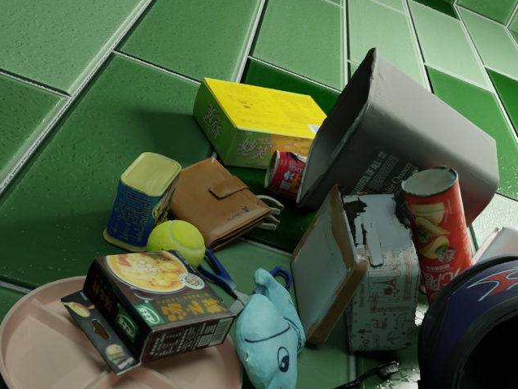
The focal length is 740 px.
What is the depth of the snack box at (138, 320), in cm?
73.8
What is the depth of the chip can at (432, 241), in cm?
94.5
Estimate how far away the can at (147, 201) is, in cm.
89.2
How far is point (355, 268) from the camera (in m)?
0.83
